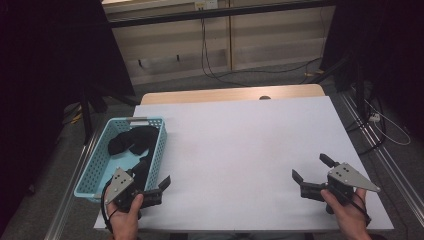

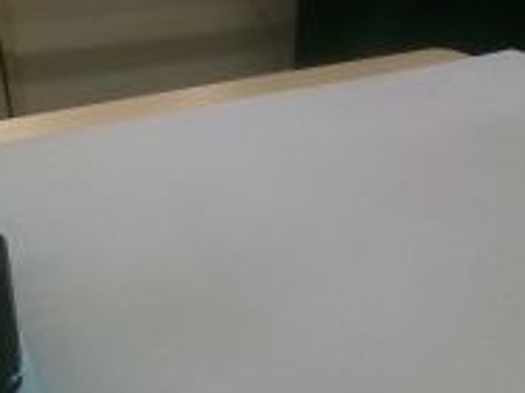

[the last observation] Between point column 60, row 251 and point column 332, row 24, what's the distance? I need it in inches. 55.9
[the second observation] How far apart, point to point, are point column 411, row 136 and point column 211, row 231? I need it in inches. 8.3
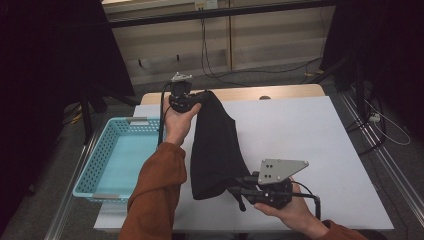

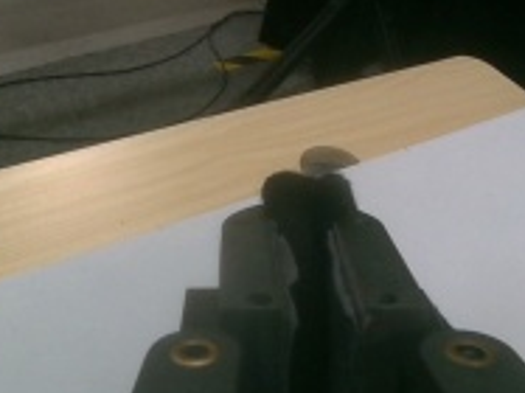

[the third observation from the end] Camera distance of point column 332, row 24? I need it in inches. 64.0
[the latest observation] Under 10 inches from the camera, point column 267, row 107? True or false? False.
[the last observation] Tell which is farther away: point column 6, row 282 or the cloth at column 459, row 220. cloth at column 459, row 220
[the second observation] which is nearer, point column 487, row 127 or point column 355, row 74 point column 487, row 127
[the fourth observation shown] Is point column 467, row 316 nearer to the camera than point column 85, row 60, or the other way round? point column 467, row 316
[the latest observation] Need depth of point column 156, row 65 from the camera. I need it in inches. 64.7
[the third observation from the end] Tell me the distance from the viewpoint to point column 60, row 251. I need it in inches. 12.7
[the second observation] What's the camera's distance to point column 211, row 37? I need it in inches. 71.6
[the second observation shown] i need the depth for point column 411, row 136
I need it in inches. 19.2
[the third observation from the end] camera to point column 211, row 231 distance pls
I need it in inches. 13.7
